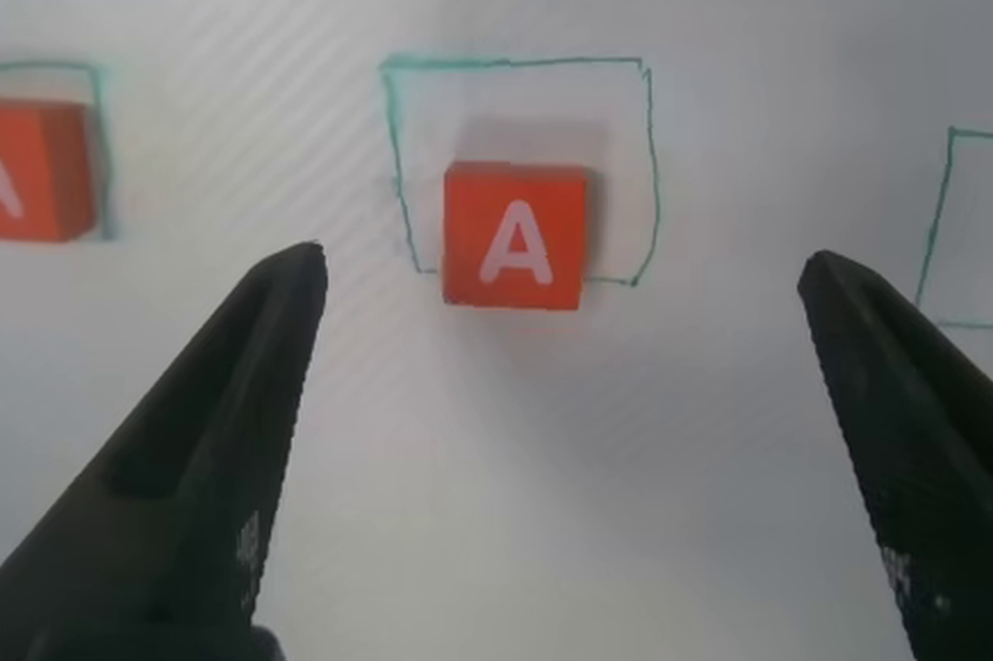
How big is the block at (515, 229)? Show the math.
Actual span ≈ 3.0 cm
Edge pixels: (513, 306), (517, 164)
Span in the image = √((517 − 513)² + (306 − 164)²) = 142 px
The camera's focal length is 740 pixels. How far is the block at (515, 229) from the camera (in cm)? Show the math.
Depth = focal length × actual span / span in the image = 740 × 3.0 / 142 = 15.6 cm
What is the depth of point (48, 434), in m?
0.198
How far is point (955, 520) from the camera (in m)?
0.084
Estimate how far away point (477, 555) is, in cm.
20.5
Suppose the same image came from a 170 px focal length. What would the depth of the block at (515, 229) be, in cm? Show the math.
Depth = focal length × actual span / span in the image = 170 × 3.0 / 142 = 3.6 cm
